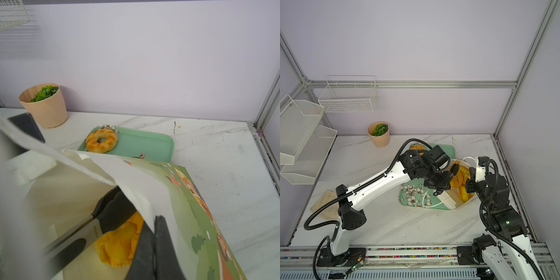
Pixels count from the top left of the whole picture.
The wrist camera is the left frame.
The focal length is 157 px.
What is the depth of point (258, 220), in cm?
36.9
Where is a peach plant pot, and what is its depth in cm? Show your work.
Position in the image: (45, 109)
Endpoints: (36, 85), (51, 127)
Size in the image = √((51 − 36)² + (127 − 85)²) = 45 px
Real size ≈ 16.3 cm
Distance = focal length × real size / size in the image = 157 × 16.3 / 45 = 56.9 cm
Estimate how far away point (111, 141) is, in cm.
52.0
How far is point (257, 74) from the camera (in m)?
0.52
